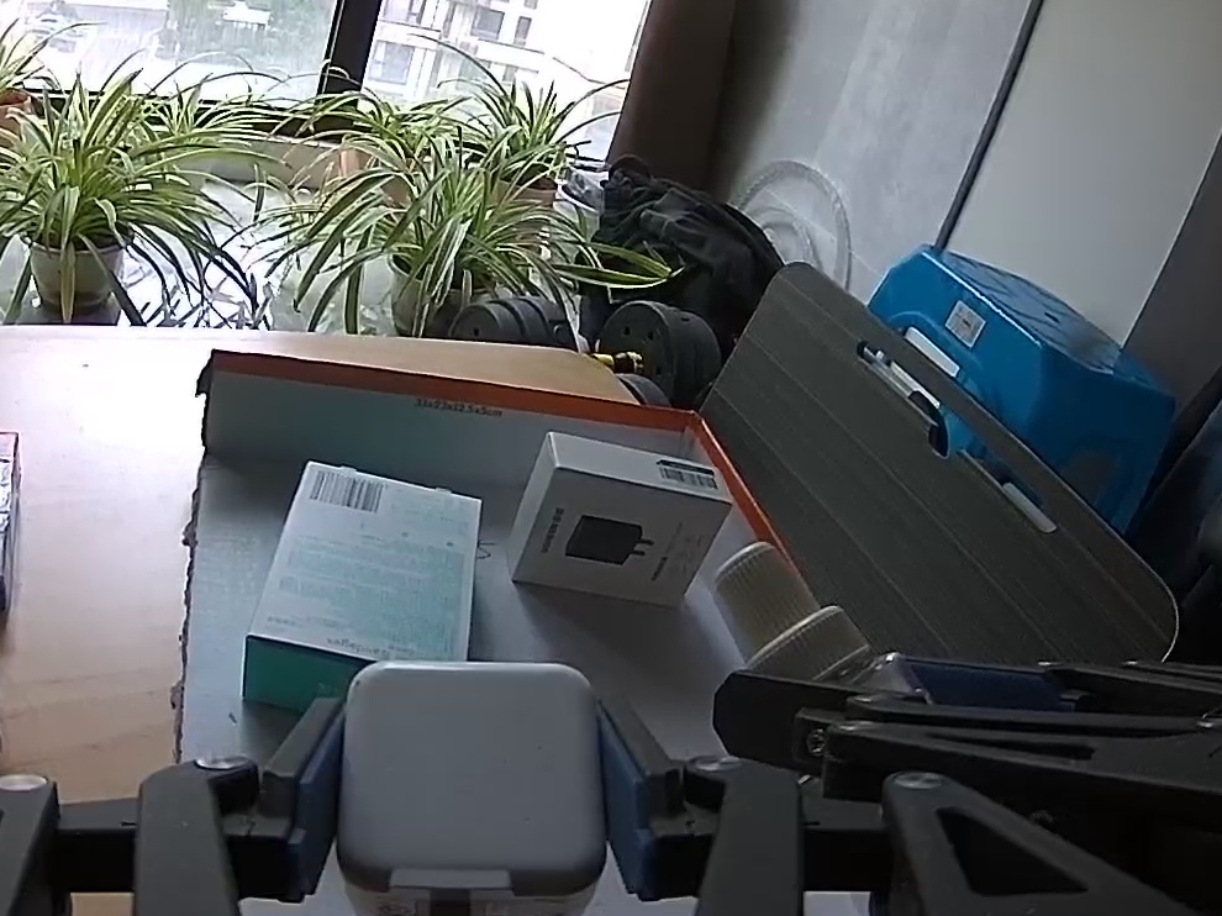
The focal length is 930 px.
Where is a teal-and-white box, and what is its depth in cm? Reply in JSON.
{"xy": [372, 589], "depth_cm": 30.5}
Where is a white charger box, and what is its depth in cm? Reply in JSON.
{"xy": [625, 521], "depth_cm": 35.8}
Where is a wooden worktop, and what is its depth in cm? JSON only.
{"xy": [82, 410], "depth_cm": 39.9}
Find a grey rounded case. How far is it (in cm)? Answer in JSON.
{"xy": [470, 786], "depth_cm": 12.6}
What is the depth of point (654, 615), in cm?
37.9
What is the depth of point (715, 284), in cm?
134.0
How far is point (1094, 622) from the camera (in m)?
0.610
